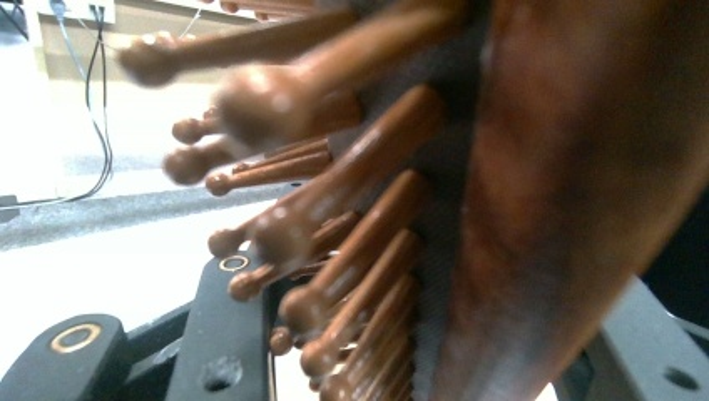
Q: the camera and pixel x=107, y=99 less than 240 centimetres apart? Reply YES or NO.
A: YES.
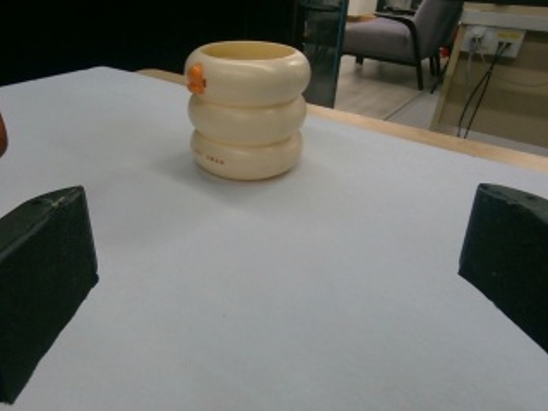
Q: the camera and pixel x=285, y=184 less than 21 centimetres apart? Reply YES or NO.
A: NO.
